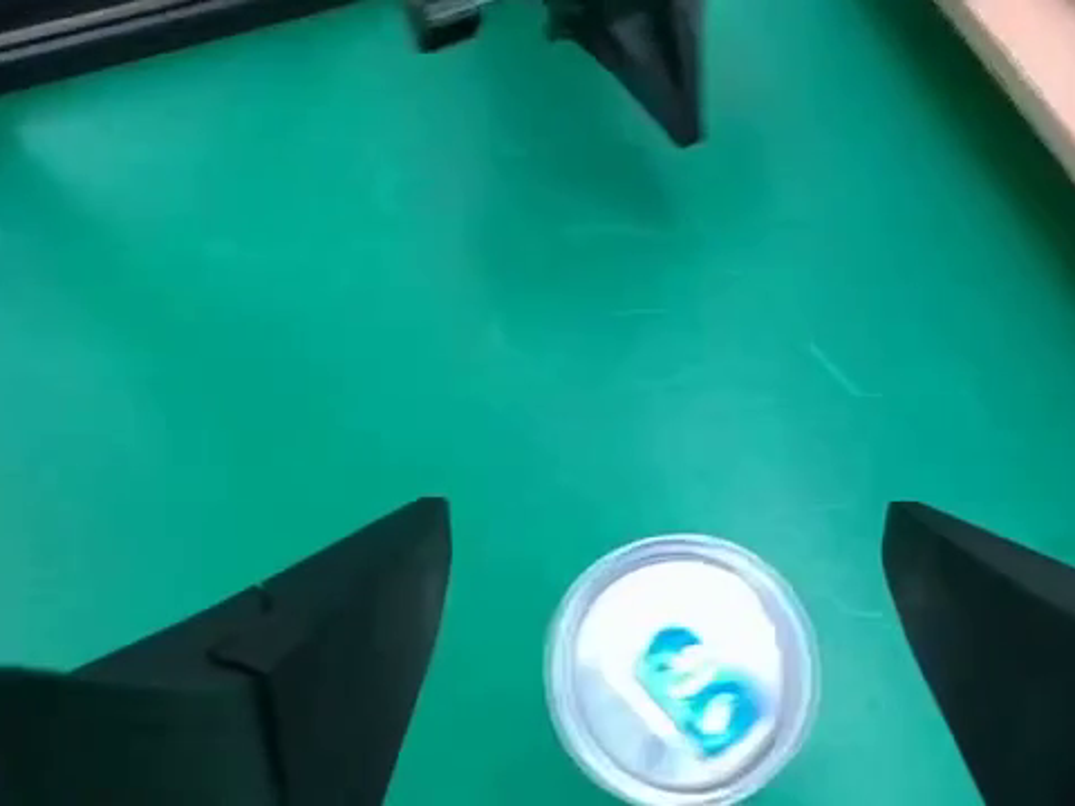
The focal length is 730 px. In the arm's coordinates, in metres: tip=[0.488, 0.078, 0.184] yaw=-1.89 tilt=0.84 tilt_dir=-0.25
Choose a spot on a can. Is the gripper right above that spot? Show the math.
Can: at (681, 663)
Spot straight below the gripper: (675, 598)
Error right in the picture ~ 0.000 m
Error up in the picture ~ -0.014 m
Picture right, in the arm's axes = (cos(yaw), sin(yaw)) = (cos(-1.89), sin(-1.89)) = (-0.314, -0.949)
Picture up, in the arm's axes = (-sin(yaw), cos(yaw)) = (0.949, -0.314)
Move = error right * picture right + error up * picture up = 0.000 * (-0.314, -0.949) + (-0.014) * (0.949, -0.314) = (-0.013, 0.004) m
New position = tip + move = (0.488, 0.078) + (-0.013, 0.004) = (0.475, 0.082) m
Length of the move = sqrt((-0.013)**2 + 0.004**2) = 0.014 m
Lined up (within 0.02 m)? 0.014 < 0.02, so yes
